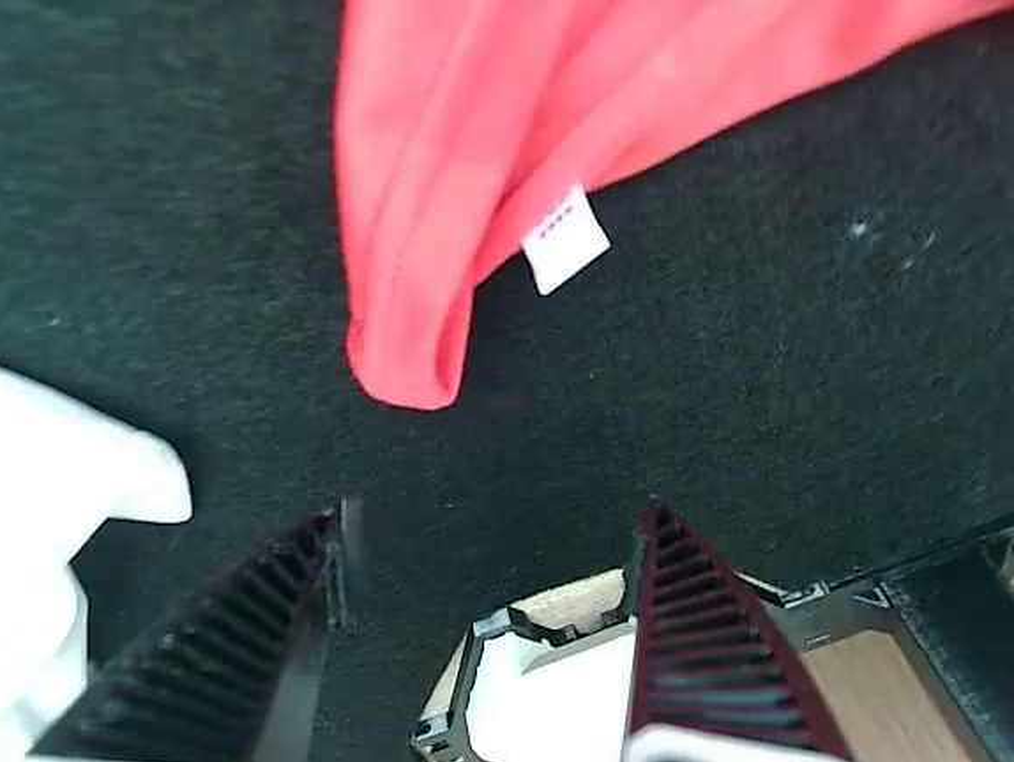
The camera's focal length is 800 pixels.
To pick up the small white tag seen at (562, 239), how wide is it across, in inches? 0.6 in.
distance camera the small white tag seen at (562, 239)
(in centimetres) 16.6 cm.
